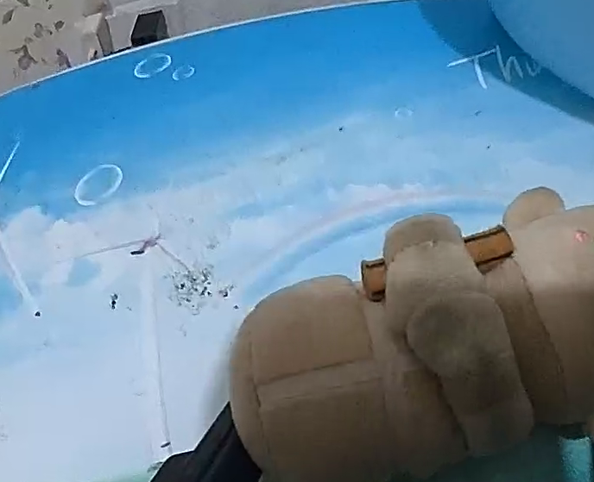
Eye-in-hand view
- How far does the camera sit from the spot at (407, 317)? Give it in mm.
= 87
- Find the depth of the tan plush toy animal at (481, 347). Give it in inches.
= 3.3
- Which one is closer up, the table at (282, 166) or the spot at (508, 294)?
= spot at (508, 294)
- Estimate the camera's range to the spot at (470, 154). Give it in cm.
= 18.2
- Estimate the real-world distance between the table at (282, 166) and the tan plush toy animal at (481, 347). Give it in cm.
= 12.1
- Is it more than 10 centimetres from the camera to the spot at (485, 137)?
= yes
